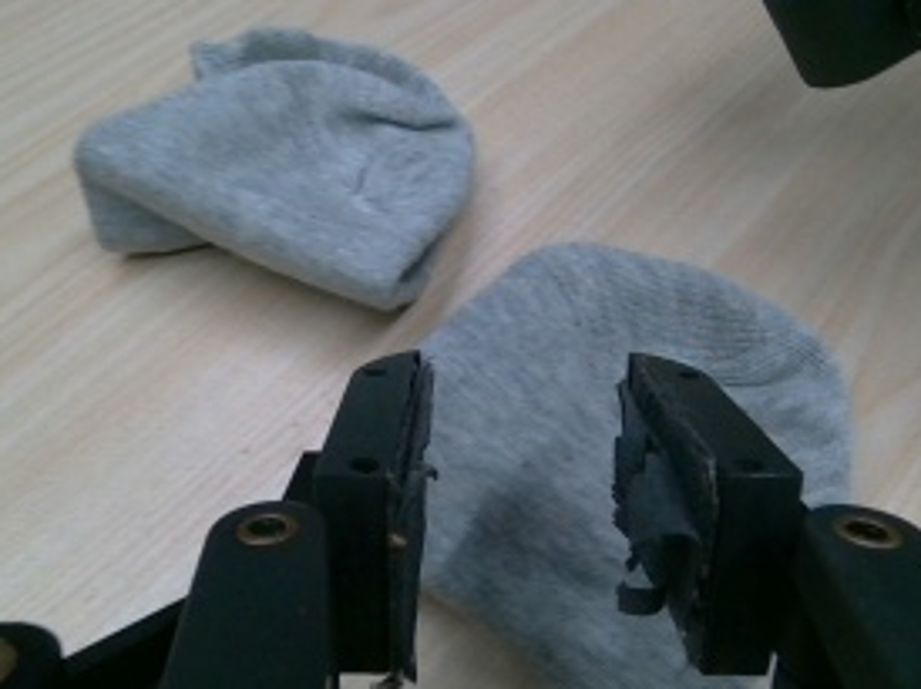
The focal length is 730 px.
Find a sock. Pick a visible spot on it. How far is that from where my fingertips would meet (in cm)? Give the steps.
Where the fingertips would meet: at (526, 428), depth ≈ 11.4 cm
Sock: at (297, 163), depth ≈ 17.2 cm
Forward = object depth − fingertip depth = 17.2 − 11.4 = 5.8 cm
Right of the fingertips ≈ -4.9 cm
Down from the fingertips ≈ -5.9 cm
Distance = √(forward² + right² + down²) = √(5.8² + (-4.9)² + (-5.9)²) = 9.6 cm
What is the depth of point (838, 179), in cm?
18.9
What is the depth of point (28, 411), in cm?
15.5
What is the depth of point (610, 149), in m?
0.196
